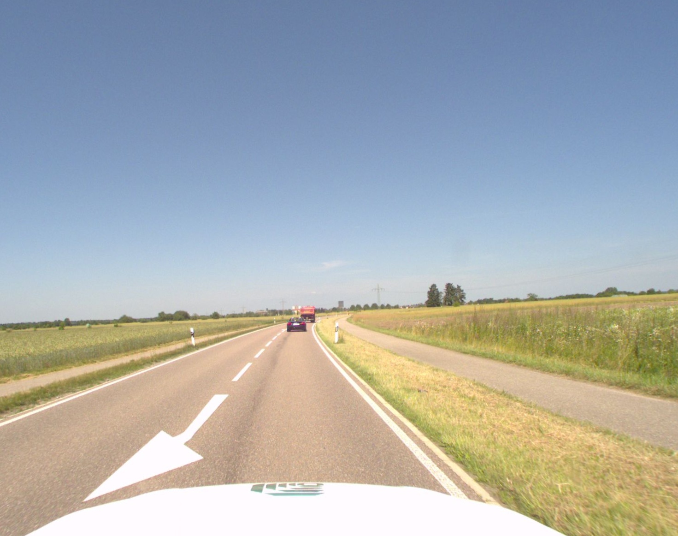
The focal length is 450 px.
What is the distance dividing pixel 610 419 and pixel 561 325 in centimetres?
1800

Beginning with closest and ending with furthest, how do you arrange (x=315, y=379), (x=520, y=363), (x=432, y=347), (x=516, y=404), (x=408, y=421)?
(x=408, y=421) → (x=516, y=404) → (x=315, y=379) → (x=520, y=363) → (x=432, y=347)

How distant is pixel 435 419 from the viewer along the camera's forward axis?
20.2 feet

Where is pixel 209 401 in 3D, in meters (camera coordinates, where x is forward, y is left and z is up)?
(7.53, 2.33, -2.34)

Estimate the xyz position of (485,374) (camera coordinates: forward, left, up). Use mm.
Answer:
(12915, -3994, -2976)

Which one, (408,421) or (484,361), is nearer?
(408,421)

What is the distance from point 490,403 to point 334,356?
8.54 meters

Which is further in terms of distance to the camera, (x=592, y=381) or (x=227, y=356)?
(x=227, y=356)

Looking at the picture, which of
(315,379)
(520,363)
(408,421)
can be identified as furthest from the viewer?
(520,363)

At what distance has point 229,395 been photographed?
26.9 ft

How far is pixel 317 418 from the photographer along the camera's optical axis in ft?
20.9

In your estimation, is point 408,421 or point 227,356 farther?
point 227,356

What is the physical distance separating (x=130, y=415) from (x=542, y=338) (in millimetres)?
16594

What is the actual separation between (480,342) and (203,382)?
577 inches

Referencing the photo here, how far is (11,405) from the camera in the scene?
23.0 ft

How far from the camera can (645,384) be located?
398 inches

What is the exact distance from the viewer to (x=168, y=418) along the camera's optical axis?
6257 mm

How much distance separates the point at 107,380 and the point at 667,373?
13.7 metres

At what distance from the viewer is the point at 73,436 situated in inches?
203

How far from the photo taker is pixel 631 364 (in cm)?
1235

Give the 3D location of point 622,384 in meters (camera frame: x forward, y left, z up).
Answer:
(10.63, -6.19, -2.60)

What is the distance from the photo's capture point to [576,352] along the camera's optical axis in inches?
610

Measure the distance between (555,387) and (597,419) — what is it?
328cm
